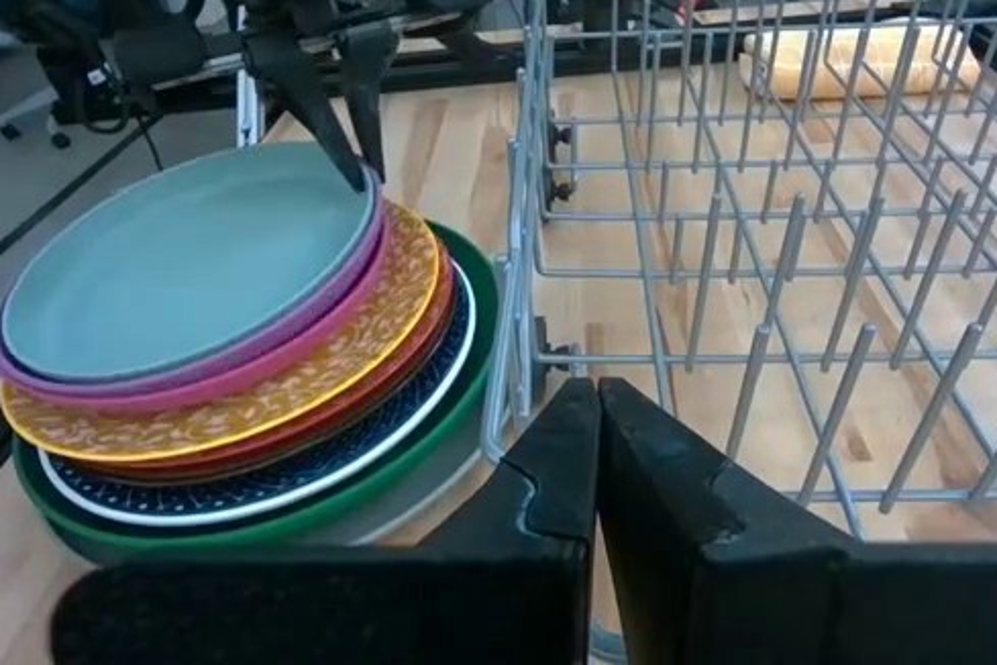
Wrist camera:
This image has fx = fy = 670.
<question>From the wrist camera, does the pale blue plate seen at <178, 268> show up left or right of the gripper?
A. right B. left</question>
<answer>B</answer>
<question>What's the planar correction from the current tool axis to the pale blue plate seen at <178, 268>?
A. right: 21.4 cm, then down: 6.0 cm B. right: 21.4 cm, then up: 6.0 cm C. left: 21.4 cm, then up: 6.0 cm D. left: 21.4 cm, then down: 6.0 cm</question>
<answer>D</answer>
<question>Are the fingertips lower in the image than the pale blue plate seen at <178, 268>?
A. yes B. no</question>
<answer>A</answer>
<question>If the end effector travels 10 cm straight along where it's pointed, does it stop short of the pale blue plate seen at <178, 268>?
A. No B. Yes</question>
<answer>B</answer>
